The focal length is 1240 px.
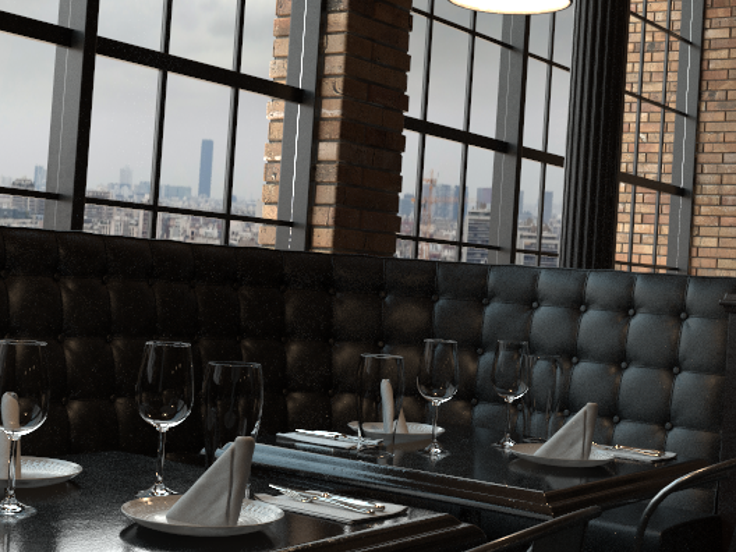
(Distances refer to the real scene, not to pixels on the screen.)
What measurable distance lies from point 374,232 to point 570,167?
105cm

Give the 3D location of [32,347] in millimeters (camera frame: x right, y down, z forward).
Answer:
(-477, 102, 1779)

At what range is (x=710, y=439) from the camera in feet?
12.2

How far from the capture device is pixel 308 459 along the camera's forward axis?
2.57m

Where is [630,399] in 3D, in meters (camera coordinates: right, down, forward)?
(0.83, 0.39, 3.88)

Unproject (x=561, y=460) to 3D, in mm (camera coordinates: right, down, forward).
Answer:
(404, 386, 2581)

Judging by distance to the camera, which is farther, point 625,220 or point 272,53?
point 625,220

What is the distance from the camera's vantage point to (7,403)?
1.76 m

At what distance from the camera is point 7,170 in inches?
158

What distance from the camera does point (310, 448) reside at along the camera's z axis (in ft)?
8.70

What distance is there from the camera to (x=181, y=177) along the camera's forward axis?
15.3ft

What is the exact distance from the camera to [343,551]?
1743 mm

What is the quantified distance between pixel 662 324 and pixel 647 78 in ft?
14.6

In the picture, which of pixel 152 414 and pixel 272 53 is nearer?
pixel 152 414

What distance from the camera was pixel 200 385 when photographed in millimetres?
3884

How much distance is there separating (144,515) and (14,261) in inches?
68.2

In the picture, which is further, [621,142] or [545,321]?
[621,142]

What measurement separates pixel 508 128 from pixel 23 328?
146 inches

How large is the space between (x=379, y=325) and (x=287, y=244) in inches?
40.5

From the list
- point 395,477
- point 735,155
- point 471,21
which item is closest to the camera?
point 395,477

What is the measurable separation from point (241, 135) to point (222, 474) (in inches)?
128

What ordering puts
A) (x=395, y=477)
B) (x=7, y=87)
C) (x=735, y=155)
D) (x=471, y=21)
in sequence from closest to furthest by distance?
1. (x=395, y=477)
2. (x=7, y=87)
3. (x=471, y=21)
4. (x=735, y=155)

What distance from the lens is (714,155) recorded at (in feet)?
27.6
